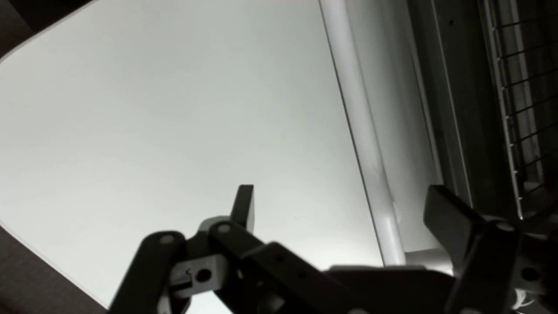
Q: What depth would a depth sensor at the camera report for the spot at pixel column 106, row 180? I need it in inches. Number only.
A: 8.9
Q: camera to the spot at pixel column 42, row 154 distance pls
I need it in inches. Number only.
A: 8.3
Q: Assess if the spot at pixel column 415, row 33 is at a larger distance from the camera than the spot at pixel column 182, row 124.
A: Yep
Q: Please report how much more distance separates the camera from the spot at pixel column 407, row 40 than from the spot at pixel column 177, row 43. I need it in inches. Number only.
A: 2.6
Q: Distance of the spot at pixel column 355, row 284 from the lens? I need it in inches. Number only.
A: 3.4
